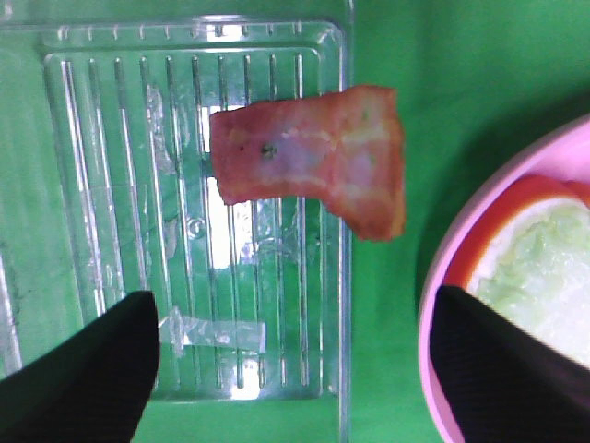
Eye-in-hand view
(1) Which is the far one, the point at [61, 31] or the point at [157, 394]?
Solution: the point at [157, 394]
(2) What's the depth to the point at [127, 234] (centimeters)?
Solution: 21.3 cm
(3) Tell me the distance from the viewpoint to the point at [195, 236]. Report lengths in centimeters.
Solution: 21.3 cm
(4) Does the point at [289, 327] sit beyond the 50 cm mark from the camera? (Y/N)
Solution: N
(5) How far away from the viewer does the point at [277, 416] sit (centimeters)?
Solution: 24.1 cm
